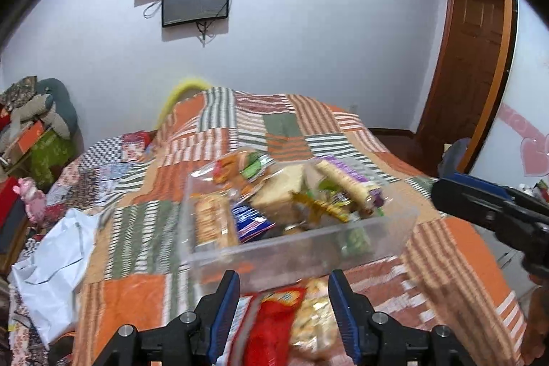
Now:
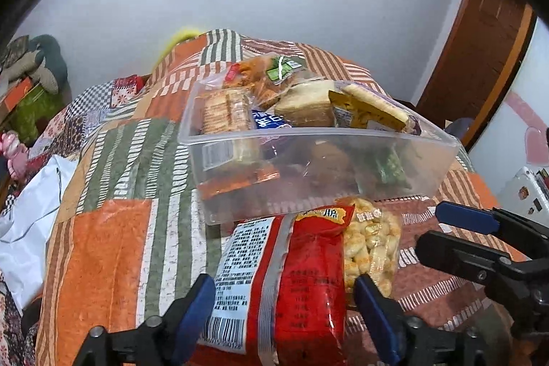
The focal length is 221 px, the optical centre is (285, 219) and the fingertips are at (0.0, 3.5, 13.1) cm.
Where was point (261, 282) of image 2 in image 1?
[237, 342]
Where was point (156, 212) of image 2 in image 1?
[170, 285]
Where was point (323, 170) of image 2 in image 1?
[291, 256]
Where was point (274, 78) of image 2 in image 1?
[249, 176]
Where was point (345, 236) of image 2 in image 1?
[297, 312]
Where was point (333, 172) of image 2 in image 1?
[299, 257]
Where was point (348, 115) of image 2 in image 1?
[306, 211]
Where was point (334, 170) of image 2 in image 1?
[300, 255]
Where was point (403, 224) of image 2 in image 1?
[363, 288]
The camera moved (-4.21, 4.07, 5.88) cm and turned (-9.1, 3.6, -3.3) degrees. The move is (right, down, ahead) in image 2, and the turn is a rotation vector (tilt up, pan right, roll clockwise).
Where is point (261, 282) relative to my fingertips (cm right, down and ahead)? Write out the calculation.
In image 1: (237, 342)
Lens distortion: too large to triangulate
Estimated depth ≈ 10.0 cm
Right of the camera = (x − centre x) × depth / focal length = (261 − 285) × 10.0 / 221 = -1.1 cm
Down from the camera = (y − centre y) × depth / focal length = (282 − 219) × 10.0 / 221 = 2.9 cm
From the fingertips = (right, down, depth) − fingertips = (-1.1, 2.9, 10.0) − (0.0, 3.5, 13.1) = (-1.1, -0.6, -3.1) cm
Between the fingers? maybe
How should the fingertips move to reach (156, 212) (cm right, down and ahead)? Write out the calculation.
In image 1: (170, 285)
Lens distortion: too large to triangulate
Estimated depth ≈ 17.5 cm
Right of the camera ≈ -11.6 cm
Down from the camera ≈ -0.6 cm
From the fingertips = (right, down, depth) − fingertips = (-11.6, -0.6, 17.5) − (0.0, 3.5, 13.1) = (-11.6, -4.1, 4.4) cm
Between the fingers? no
